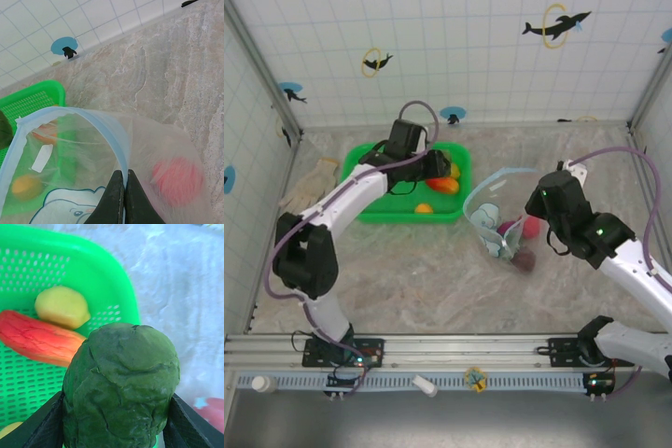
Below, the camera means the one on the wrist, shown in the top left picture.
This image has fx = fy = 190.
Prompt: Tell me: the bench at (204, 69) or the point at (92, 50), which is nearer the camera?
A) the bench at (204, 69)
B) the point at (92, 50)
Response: A)

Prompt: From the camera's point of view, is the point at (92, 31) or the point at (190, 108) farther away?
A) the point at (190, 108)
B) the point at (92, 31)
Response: B)

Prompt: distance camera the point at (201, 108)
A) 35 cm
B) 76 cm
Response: A)

